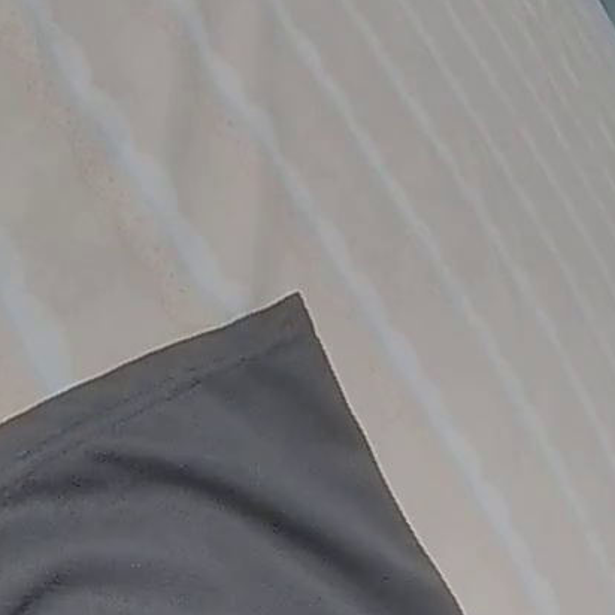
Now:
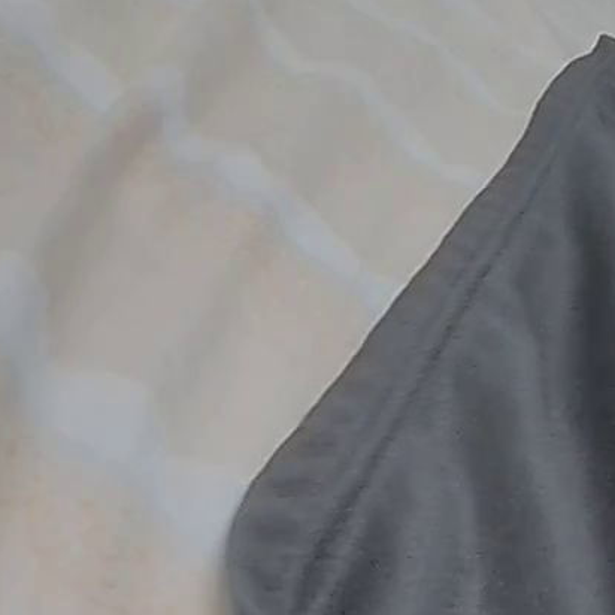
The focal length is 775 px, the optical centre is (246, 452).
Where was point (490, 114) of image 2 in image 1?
[5, 408]
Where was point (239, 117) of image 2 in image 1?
out of view
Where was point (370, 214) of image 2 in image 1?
out of view
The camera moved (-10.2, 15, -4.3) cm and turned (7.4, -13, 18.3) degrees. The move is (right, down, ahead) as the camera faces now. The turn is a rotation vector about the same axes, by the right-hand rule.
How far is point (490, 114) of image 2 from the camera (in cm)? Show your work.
Same point in image 1: (5, 408)
Lens distortion: too large to triangulate
Estimated depth: about 25.7 cm
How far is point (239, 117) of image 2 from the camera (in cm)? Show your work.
Same point in image 1: out of view, so can't triangulate
Estimated depth: about 19.3 cm
